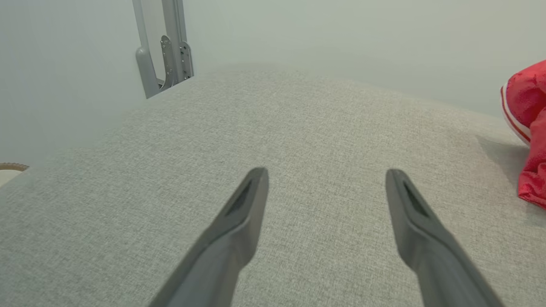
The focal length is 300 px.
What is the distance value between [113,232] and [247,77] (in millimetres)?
304

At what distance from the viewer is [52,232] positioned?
235 millimetres

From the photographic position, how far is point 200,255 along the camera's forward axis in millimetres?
75

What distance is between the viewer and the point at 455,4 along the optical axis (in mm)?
587

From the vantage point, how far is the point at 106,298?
0.197 metres

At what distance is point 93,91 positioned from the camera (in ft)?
2.485

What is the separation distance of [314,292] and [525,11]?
0.710 meters

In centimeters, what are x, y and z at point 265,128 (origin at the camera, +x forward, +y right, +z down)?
(33.4, -0.7, -2.8)

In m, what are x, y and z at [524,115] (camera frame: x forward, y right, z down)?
(0.278, 0.266, -0.041)

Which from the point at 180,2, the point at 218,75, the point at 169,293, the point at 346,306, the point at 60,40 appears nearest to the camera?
the point at 169,293

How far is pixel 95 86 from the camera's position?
756 mm

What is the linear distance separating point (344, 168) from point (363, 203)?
0.046 m

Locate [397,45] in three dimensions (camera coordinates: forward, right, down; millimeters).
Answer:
(682, 298, -262)

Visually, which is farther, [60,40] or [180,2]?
[180,2]

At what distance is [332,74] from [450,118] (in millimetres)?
454

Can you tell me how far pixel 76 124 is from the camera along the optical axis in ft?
2.426

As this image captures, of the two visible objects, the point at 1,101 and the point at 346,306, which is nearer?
the point at 346,306

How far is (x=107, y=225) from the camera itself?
9.29 inches

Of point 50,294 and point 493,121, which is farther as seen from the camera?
point 493,121

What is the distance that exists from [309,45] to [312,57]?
0.033 meters

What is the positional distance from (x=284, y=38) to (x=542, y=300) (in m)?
0.767

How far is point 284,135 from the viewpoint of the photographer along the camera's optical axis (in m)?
0.322

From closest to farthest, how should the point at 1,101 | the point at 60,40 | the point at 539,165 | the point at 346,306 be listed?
the point at 346,306
the point at 539,165
the point at 1,101
the point at 60,40
